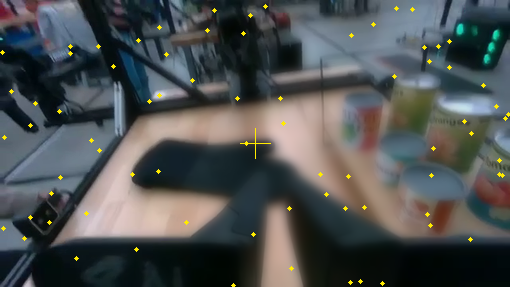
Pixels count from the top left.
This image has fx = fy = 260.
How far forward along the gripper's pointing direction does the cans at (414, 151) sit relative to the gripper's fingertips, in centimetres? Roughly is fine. 22 cm more.
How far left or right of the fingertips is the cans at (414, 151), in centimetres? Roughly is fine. 20 cm right, more or less.
